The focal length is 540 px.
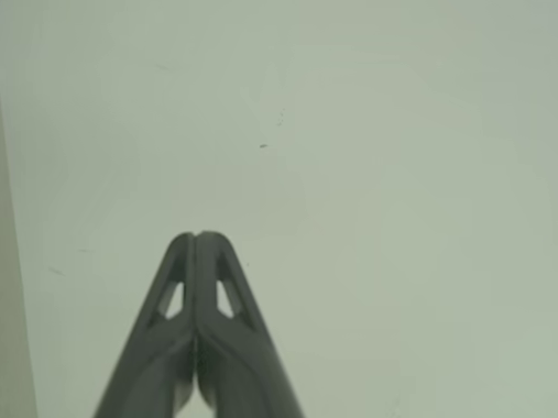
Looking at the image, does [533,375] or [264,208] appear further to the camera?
[533,375]

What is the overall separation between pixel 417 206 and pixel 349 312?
14.9cm

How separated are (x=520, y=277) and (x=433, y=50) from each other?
0.280 m

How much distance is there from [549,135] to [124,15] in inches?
16.84

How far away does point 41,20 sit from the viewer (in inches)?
19.11

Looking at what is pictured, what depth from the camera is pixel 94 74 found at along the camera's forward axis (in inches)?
20.21

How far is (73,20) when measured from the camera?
0.488 metres

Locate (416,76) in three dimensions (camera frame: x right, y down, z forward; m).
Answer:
(0.129, -0.127, 0.536)

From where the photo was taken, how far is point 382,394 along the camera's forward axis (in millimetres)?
706

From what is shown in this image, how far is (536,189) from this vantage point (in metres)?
0.594

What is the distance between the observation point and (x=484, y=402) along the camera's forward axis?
28.33 inches

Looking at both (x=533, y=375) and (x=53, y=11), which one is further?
(x=533, y=375)

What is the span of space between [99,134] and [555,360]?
1.939 ft

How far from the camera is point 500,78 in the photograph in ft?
1.774

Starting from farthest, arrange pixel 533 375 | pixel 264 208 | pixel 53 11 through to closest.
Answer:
pixel 533 375
pixel 264 208
pixel 53 11

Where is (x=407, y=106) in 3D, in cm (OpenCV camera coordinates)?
(12.3, -10.1, 54.8)

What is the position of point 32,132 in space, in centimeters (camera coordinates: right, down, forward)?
(-25.9, -8.1, 53.4)

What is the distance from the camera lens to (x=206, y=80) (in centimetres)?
52.1

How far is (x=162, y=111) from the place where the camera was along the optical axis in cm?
53.1

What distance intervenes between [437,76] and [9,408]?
473 millimetres

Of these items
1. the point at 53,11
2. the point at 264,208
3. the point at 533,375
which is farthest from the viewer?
the point at 533,375

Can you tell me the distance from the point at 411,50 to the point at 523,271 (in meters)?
0.283
